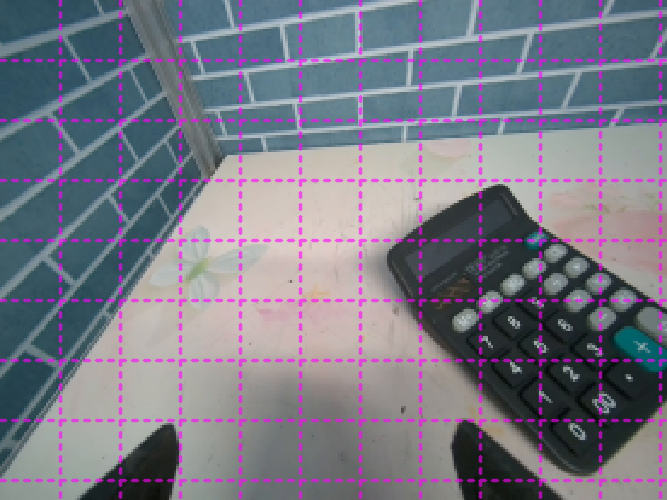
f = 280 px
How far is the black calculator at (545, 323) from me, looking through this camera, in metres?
Around 0.172 meters.
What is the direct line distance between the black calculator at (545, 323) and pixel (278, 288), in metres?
Best guess: 0.186 meters.
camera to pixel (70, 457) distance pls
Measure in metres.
It's about 0.163 meters away.
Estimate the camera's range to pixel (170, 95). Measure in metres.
Approximately 0.389 meters.
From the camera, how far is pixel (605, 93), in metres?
Roughly 0.358 meters from the viewpoint.
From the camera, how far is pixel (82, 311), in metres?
Estimated at 0.277 meters.
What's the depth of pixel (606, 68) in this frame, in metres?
It's 0.343 meters away.
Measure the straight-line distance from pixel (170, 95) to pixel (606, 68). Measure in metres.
approx 0.529 meters
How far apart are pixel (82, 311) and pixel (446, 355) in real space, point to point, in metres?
Straight line: 0.352 meters.
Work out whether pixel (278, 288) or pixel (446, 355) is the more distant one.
It's pixel (278, 288).
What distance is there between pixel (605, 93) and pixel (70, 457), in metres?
~0.599 meters
